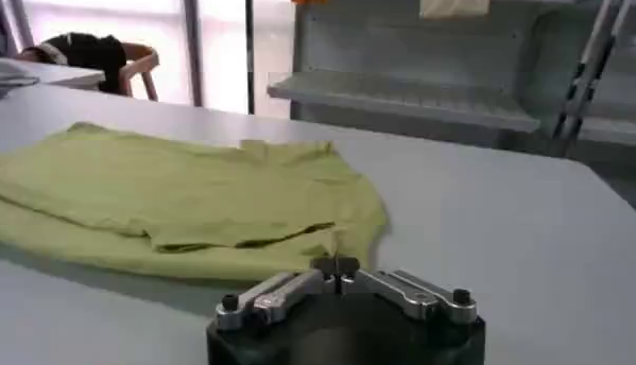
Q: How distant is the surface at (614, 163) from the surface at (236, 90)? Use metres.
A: Roughly 1.768 metres.
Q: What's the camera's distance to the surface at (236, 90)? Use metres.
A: 1.972 metres, roughly.
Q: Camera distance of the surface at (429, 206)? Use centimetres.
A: I'd estimate 42.6 centimetres.
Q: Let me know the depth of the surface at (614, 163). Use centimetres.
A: It's 129.1 centimetres away.
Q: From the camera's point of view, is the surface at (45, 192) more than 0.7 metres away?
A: nope
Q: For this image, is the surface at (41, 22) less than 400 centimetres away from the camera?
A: yep
